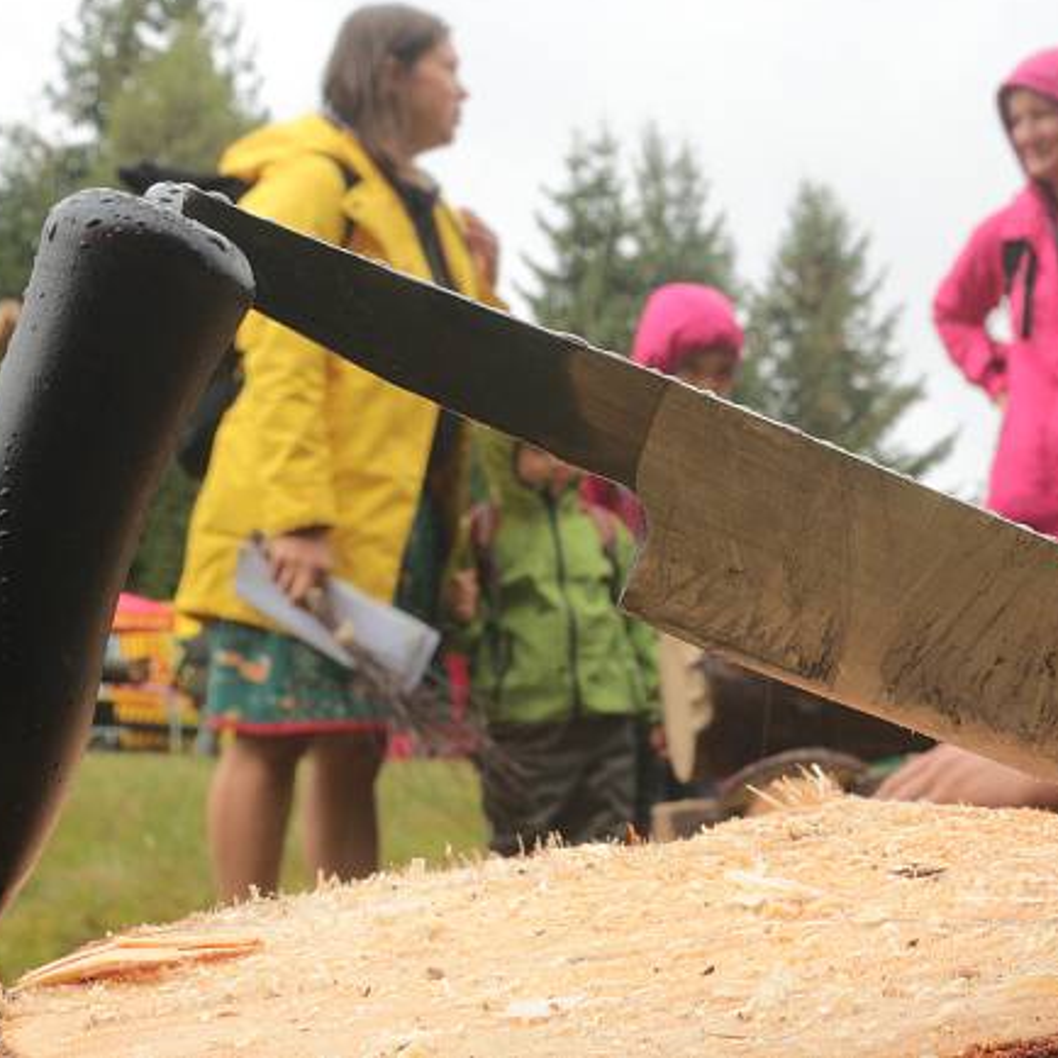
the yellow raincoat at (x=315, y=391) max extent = 0.7 meters
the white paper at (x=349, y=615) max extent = 0.3 meters
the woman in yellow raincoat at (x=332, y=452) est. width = 0.4 meters
